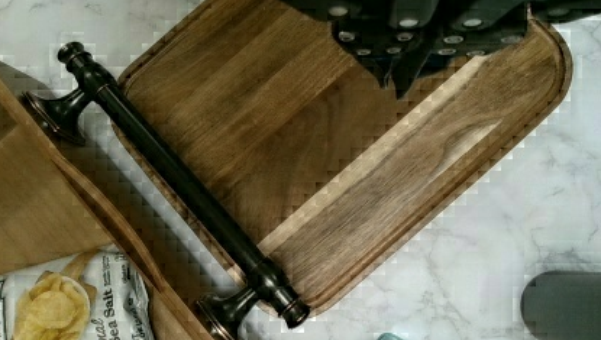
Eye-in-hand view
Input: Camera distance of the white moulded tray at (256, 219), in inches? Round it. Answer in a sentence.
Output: I can't tell, because I don't see any white moulded tray.
